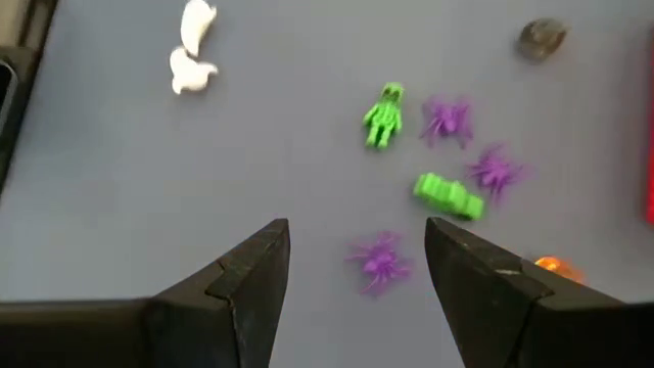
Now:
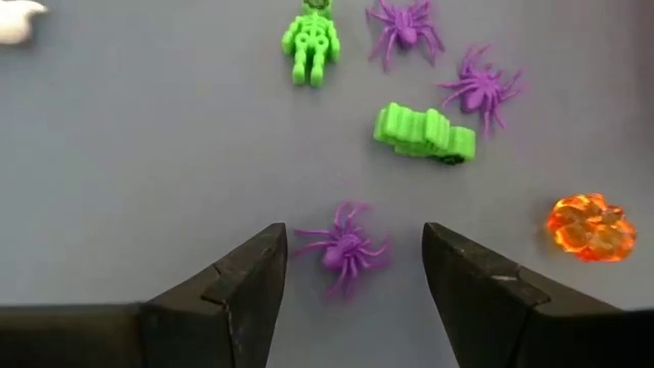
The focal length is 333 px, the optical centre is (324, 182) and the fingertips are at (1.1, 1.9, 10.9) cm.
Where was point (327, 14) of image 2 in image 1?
[397, 105]
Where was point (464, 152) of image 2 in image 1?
[473, 214]
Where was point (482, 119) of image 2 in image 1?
[492, 193]
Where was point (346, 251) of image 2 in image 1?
[381, 265]
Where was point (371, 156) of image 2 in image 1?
[409, 205]
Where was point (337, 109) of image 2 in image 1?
[392, 169]
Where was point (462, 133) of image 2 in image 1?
[474, 200]
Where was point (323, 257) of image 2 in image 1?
[364, 266]
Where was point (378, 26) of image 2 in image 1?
[430, 116]
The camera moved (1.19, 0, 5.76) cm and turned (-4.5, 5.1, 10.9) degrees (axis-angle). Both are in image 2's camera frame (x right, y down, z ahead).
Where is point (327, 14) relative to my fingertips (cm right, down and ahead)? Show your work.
In image 1: (397, 105)
Lens distortion: small
Without the rotation = (397, 105) rotated by (4.5, -5.1, -10.9) degrees = (350, 68)
Disparity in y = 68 - 14 = 54 px
Pixels from centre = 68 - 182 = -114 px
Depth = (focal length * move down - pixels from centre * move ahead) / disparity = (333 * 0 - (-114) * 5.76) / 54 = (0 - (-656.64)) / 54 = 656.64 / 54 = 12.2 cm
Right of the camera = (x - centre x) * depth / focal length = (327 - 324) * 12.2 / 333 = 0.1 cm
Down from the camera = (y - centre y) * depth / focal length = (14 - 182) * 12.2 / 333 = -6.2 cm
From the fingertips = (right, down, depth) - fingertips = (0.1, -6.2, 12.2) - (1.1, 1.9, 10.9) = (-1.0, -8.1, 1.3) cm
Between the fingers? no
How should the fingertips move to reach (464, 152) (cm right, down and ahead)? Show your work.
In image 1: (473, 214)
Lens distortion: small
Without the rotation = (473, 214) rotated by (4.5, -5.1, -10.9) degrees = (439, 162)
Disparity in x = 439 - 464 = -25 px
Pixels from centre = 439 - 324 = 115 px
Depth = (focal length * move right - pixels from centre * move ahead) / disparity = (333 * 1.19 - 115 * 5.76) / (-25) = (396.27 - 662.4) / (-25) = -266.13 / (-25) = 10.6 cm
Right of the camera = (x - centre x) * depth / focal length = (464 - 324) * 10.6 / 333 = 4.5 cm
Down from the camera = (y - centre y) * depth / focal length = (152 - 182) * 10.6 / 333 = -1.0 cm
From the fingertips = (right, down, depth) - fingertips = (4.5, -1.0, 10.6) - (1.1, 1.9, 10.9) = (3.4, -2.9, -0.3) cm
Between the fingers? no
